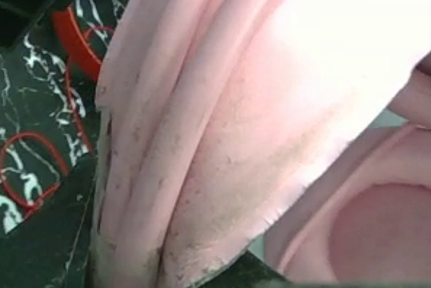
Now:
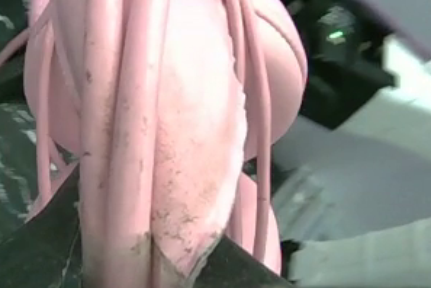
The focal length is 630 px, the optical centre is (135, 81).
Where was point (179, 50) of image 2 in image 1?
moved
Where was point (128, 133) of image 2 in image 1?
moved
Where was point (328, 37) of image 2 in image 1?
out of view
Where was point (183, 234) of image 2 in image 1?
moved
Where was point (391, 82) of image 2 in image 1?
hidden
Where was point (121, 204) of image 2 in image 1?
moved
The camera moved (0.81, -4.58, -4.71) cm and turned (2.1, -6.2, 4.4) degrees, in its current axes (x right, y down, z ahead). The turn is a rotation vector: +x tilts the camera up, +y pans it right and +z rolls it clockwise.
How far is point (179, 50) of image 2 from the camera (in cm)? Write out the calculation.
Match in image 1: it moved, so can't triangulate
Estimated depth: about 9.7 cm
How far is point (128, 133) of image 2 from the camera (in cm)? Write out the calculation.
Match in image 1: it moved, so can't triangulate
Estimated depth: about 8.8 cm
